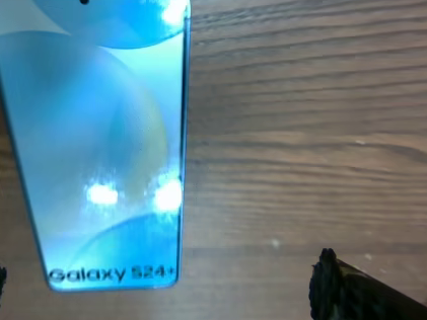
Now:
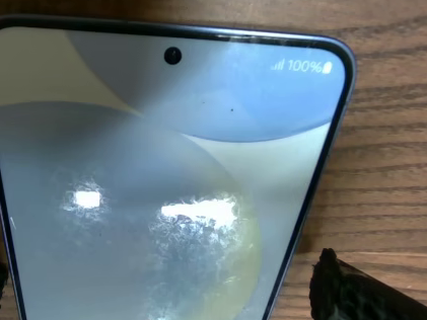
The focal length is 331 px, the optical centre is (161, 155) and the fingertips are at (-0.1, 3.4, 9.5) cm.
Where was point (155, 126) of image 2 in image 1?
[82, 42]
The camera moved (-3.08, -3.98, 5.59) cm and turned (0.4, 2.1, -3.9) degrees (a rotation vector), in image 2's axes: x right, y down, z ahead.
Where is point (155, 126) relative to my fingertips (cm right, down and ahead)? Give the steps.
Same point in image 1: (82, 42)
Lens distortion: small
With the camera's turn undone = (82, 42) rotated by (-0.4, -2.1, 3.9) degrees = (77, 38)
Shift in y = 38 − 126 = -88 px
Pixels from centre = 38 − 155 = -117 px
Depth = (focal length × move down − pixels from centre × move ahead) ÷ shift = (331 × (-3.98) − (-117) × 5.59) ÷ (-88) = (-1317.38 − (-654.03)) ÷ (-88) = -663.35 ÷ (-88) = 7.5 cm
Right of the camera = (x − centre x) × depth ÷ focal length = (155 − 161) × 7.5 ÷ 331 = -0.1 cm
Down from the camera = (y − centre y) × depth ÷ focal length = (126 − 155) × 7.5 ÷ 331 = -0.7 cm
From the fingertips = (right, down, depth) − fingertips = (-0.1, -0.7, 7.5) − (-0.1, 3.4, 9.5) = (0.0, -4.1, -2.0) cm
Between the fingers? no
